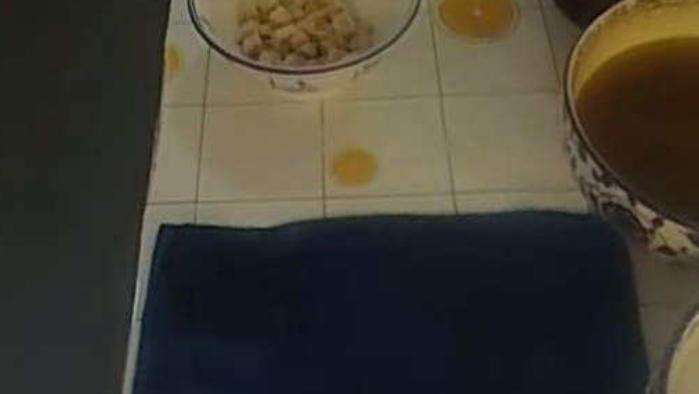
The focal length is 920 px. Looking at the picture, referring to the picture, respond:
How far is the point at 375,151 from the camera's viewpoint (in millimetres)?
745

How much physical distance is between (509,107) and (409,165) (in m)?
0.102

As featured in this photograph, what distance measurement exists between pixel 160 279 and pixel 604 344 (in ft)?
1.016

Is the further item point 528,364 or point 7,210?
point 7,210

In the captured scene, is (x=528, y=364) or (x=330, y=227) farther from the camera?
(x=330, y=227)

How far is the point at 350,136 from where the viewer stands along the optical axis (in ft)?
2.470

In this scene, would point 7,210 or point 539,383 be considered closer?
point 539,383

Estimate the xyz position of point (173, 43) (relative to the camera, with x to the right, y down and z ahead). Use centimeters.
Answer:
(-16.3, -14.2, 84.0)

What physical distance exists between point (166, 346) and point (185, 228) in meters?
0.095

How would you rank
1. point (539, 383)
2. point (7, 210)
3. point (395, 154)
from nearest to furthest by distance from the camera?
point (539, 383)
point (395, 154)
point (7, 210)

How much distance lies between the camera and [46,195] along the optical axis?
1.827 m

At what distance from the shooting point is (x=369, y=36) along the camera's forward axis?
745mm

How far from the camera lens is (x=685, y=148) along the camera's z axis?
72.1 centimetres

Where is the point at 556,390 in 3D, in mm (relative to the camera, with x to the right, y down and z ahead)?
(129, 121, 601)

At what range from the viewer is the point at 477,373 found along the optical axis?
0.618m

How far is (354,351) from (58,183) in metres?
1.359

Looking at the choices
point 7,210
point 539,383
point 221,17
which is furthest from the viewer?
point 7,210

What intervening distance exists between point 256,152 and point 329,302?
0.177 meters

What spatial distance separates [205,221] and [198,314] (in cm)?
8.6

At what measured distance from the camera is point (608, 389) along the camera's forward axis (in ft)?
1.941

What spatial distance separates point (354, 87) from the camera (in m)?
0.767

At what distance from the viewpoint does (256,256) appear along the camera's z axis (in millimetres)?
690

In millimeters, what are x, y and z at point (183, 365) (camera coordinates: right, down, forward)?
(-115, 116, 641)
